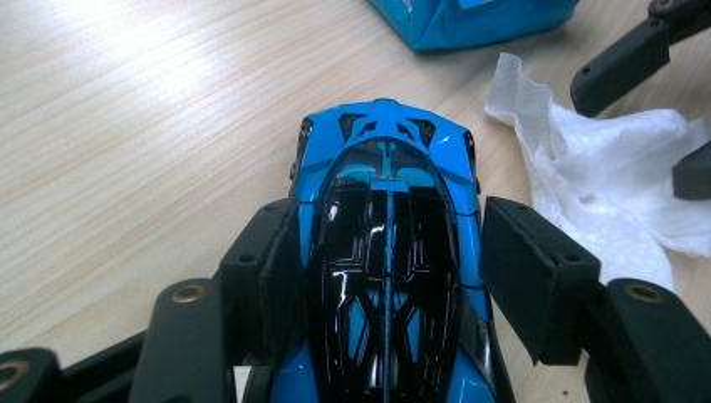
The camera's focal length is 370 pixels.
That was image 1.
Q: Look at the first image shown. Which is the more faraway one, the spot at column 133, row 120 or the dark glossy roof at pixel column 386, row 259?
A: The spot at column 133, row 120.
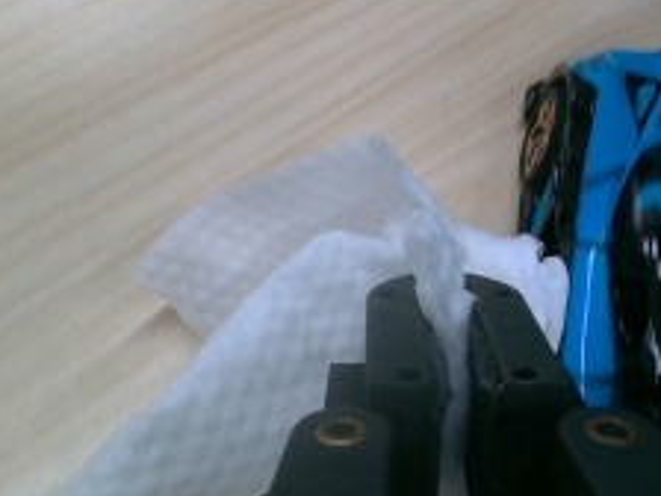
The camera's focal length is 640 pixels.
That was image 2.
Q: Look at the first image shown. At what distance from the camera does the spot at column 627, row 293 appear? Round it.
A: About 6 cm.
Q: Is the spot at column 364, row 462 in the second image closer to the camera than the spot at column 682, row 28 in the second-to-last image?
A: Yes.
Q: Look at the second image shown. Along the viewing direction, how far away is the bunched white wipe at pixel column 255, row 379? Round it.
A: About 10 cm.
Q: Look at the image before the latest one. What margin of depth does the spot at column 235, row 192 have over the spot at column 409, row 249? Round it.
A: About 6 cm.
